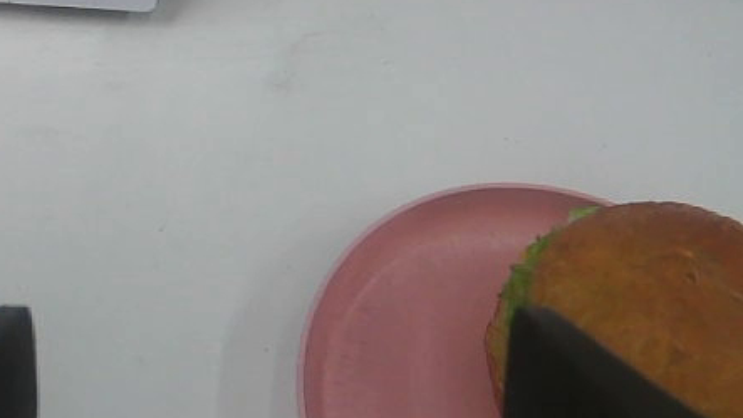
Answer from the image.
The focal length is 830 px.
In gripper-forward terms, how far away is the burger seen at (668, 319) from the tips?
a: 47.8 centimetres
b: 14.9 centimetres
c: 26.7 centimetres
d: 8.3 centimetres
b: 14.9 centimetres
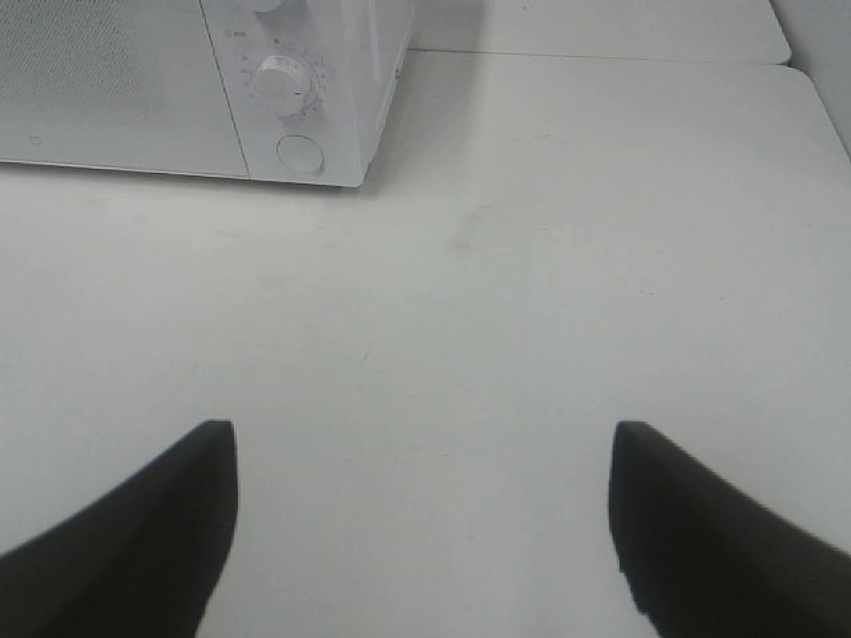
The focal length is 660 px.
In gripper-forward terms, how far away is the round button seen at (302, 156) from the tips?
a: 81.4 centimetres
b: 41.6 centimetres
b: 41.6 centimetres
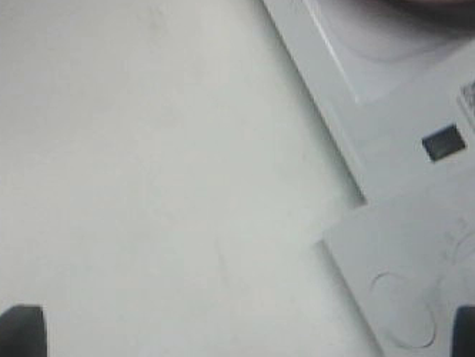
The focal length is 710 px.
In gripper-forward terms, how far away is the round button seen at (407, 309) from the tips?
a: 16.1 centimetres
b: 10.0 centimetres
a: 16.1 centimetres
